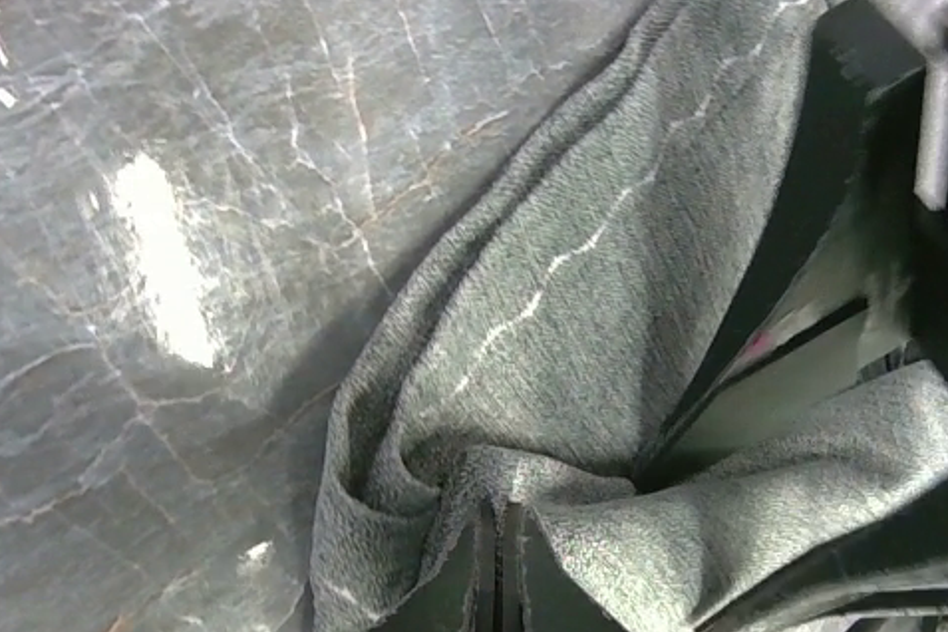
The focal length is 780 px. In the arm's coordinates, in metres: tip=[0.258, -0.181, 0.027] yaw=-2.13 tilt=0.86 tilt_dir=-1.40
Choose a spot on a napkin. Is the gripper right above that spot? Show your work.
Napkin: pixel (559, 307)
Where the gripper would land: (469, 509)
Gap right in the picture ≈ 0.034 m
Gap up in the picture ≈ 0.034 m
Picture right, in the arm's axes = (cos(yaw), sin(yaw)) = (cos(-2.13), sin(-2.13)) = (-0.531, -0.848)
Picture up, in the arm's axes = (-sin(yaw), cos(yaw)) = (0.848, -0.531)
Move = gap right × picture right + gap up × picture up = 0.034 × (-0.531, -0.848) + 0.034 × (0.848, -0.531) = (0.011, -0.047) m
New position = tip + move = (0.258, -0.181) + (0.011, -0.047) = (0.269, -0.228) m
Length of the move = √(0.011² + (-0.047)²) = 0.048 m
Lined up (within 0.02 m)? 0.048 ≥ 0.02, so no
